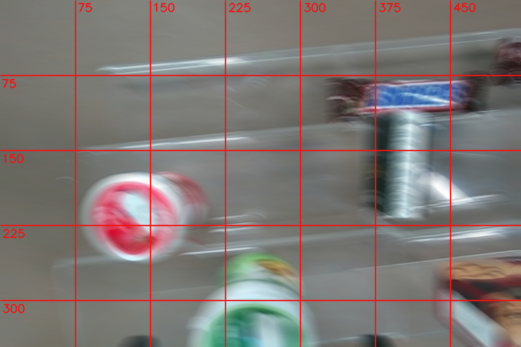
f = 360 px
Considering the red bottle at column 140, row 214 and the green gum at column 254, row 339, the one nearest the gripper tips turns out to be the green gum.
